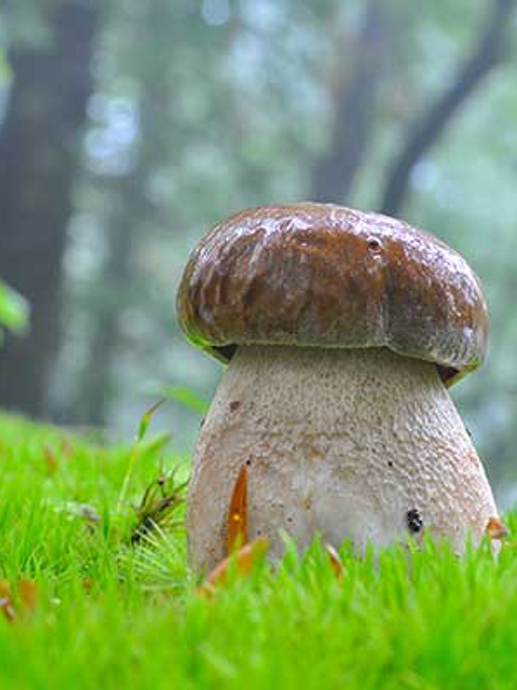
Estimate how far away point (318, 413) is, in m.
0.41
